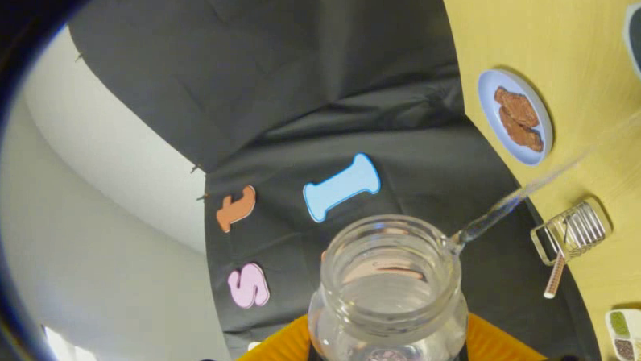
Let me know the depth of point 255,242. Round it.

1.05 m

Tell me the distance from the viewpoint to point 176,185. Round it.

2.00 m

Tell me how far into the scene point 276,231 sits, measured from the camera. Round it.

1.00 m

